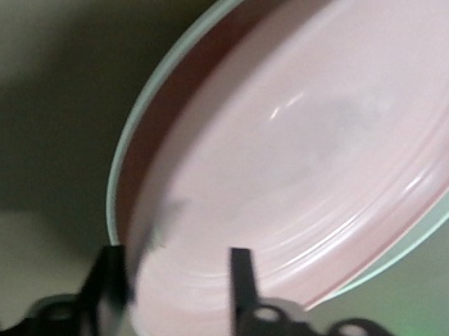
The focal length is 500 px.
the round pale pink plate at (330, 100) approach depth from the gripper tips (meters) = 0.028
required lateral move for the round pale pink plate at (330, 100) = right
